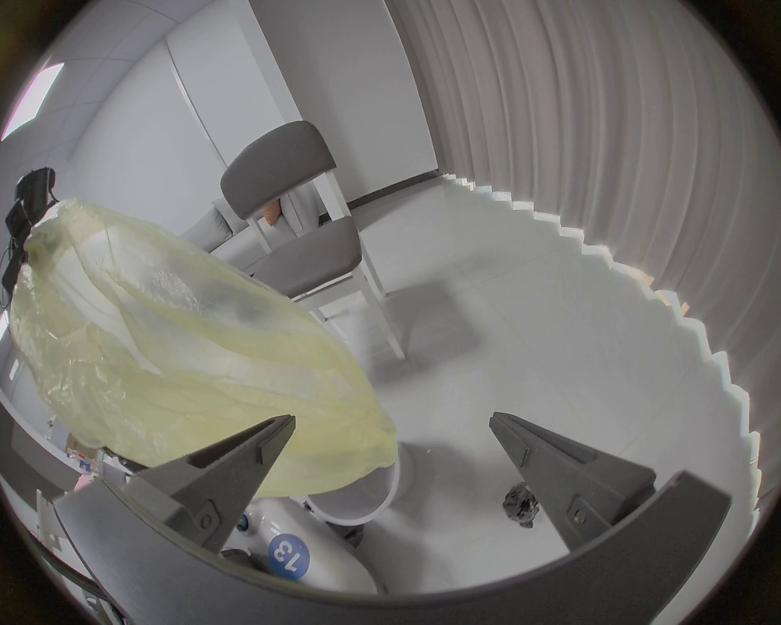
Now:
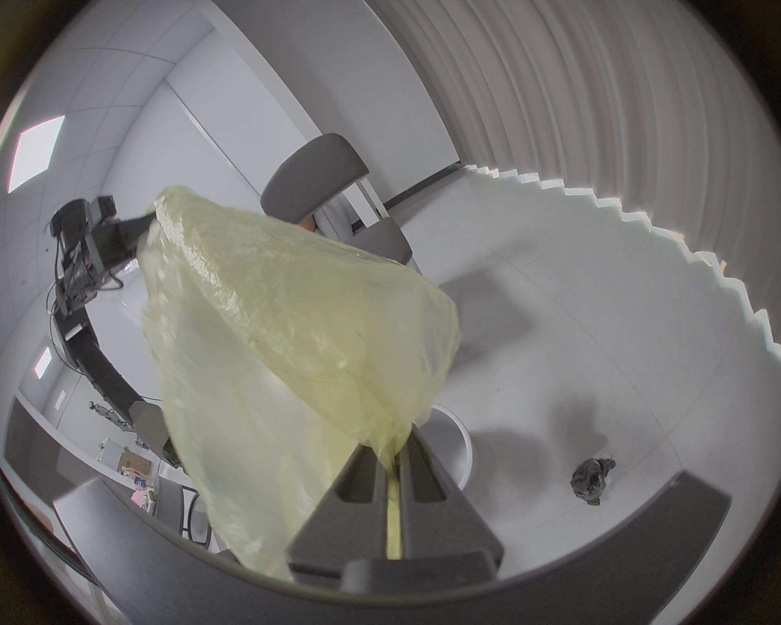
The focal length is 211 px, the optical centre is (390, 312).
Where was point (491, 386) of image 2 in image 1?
[433, 399]
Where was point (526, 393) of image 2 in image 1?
[467, 409]
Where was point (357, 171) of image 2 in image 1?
[324, 164]
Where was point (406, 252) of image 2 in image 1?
[354, 258]
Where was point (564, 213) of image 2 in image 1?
[529, 236]
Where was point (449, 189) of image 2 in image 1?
[422, 195]
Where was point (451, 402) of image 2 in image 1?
[392, 411]
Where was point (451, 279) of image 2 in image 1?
[408, 286]
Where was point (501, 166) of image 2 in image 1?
[478, 180]
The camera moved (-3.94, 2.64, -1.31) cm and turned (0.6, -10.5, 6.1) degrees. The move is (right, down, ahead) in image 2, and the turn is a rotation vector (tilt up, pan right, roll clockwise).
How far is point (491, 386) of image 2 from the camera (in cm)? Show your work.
In image 1: (433, 399)
Lens distortion: too large to triangulate
Depth: about 59.5 cm
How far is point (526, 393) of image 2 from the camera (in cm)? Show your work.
In image 1: (467, 409)
Lens distortion: too large to triangulate
Depth: about 52.3 cm
